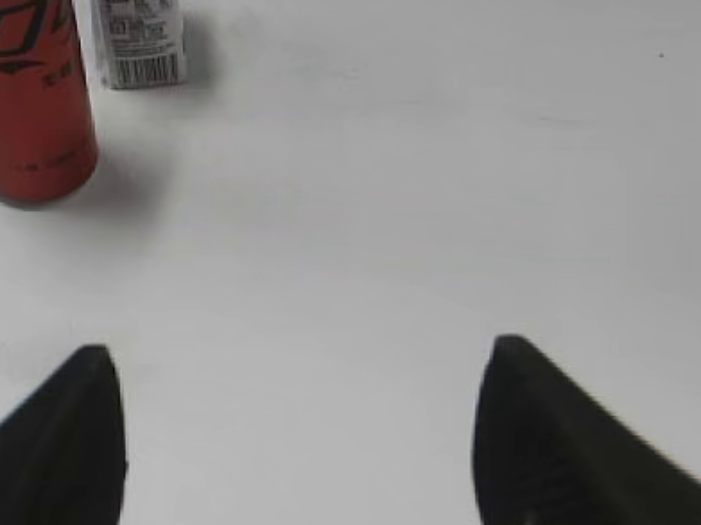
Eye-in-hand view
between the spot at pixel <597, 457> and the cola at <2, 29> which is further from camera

The cola at <2, 29>.

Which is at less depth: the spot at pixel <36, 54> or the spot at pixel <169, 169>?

The spot at pixel <36, 54>.

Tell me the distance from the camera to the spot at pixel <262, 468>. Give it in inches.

12.8 in.

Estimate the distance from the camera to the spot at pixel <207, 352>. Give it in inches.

13.9 in.

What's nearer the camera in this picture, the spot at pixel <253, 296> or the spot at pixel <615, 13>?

The spot at pixel <253, 296>.

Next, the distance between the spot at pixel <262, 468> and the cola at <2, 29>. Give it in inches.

7.3 in.

